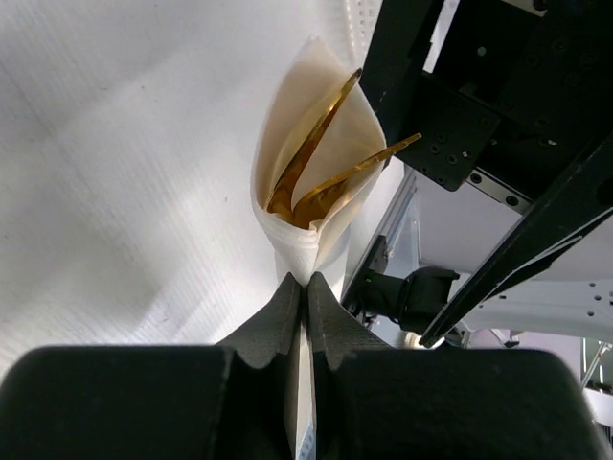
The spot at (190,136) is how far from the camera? 24.9 centimetres
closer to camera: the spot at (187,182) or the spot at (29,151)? the spot at (29,151)
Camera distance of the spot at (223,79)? 26.7 centimetres
